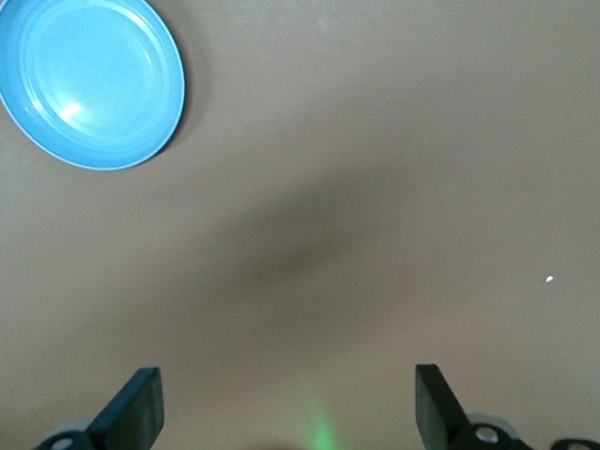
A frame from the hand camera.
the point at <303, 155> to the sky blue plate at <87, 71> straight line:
24.7 cm
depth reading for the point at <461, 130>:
46.9 cm
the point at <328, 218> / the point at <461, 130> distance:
18.2 cm
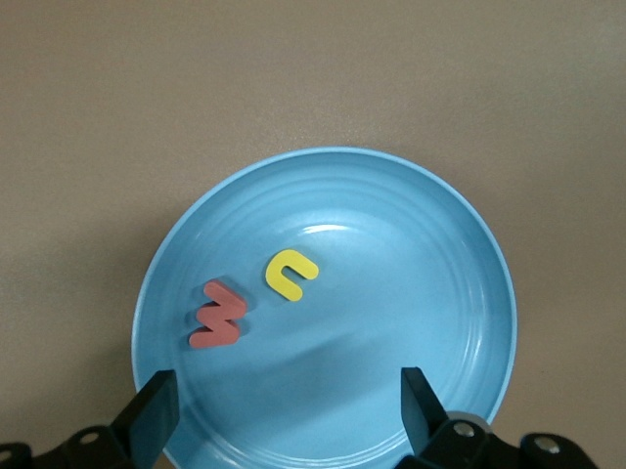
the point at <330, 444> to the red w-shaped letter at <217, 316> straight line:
9.7 cm
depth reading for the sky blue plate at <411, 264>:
21.2 cm
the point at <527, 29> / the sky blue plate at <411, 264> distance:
15.4 cm
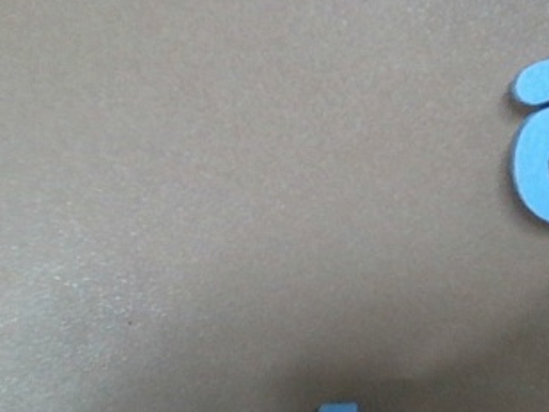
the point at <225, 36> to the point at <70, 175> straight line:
4.6 cm
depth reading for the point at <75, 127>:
15.8 cm
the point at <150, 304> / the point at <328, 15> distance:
7.4 cm
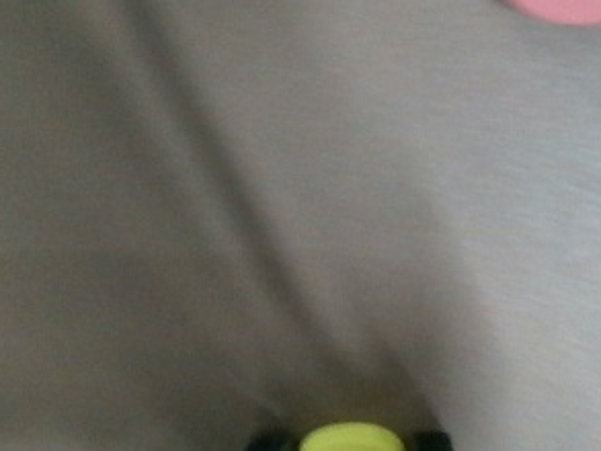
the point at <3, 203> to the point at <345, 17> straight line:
7.1 cm
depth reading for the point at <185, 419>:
15.9 cm
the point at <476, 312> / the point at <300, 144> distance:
4.6 cm
